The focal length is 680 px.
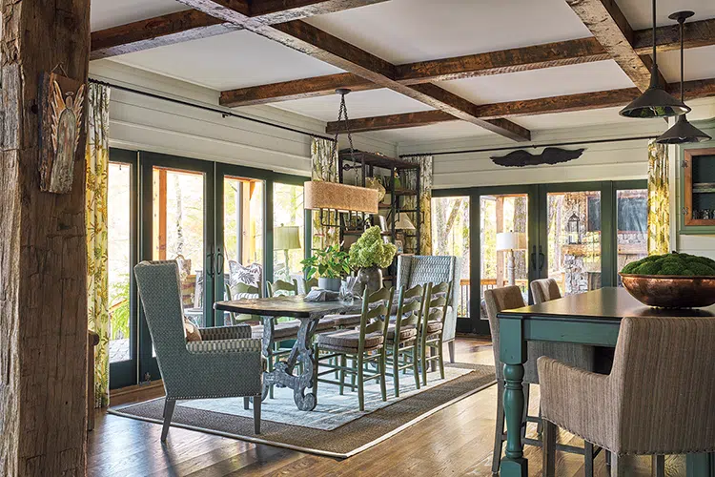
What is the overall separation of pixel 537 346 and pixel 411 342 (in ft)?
8.89

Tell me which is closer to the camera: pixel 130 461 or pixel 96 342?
pixel 130 461

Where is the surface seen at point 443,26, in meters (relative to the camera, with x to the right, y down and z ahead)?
(0.58, -1.41, 4.53)

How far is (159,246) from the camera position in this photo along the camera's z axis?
5.95m

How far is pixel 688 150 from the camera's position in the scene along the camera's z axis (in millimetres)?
6082

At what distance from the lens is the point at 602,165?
8.15 meters

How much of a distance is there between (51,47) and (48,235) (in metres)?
0.69

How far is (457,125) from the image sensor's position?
8180mm

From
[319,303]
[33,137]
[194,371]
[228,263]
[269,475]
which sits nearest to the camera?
[33,137]

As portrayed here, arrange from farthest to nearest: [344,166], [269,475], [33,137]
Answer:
[344,166]
[269,475]
[33,137]

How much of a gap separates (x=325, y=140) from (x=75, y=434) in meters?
5.66

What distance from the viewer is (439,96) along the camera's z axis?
6234mm

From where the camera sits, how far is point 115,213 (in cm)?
557

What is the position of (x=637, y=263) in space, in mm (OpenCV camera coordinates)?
(1176, 106, 2857)

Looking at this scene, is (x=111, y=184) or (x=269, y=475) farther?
(x=111, y=184)

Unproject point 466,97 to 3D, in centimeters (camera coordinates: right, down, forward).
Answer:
(107, -138, 668)

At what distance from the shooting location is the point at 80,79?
2.60 metres

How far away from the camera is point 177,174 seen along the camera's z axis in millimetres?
6121

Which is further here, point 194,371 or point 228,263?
point 228,263

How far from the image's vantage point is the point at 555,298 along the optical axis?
14.5 ft

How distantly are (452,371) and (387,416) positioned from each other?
1.89 m

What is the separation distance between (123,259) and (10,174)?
3301mm

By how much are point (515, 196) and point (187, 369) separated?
5725 millimetres
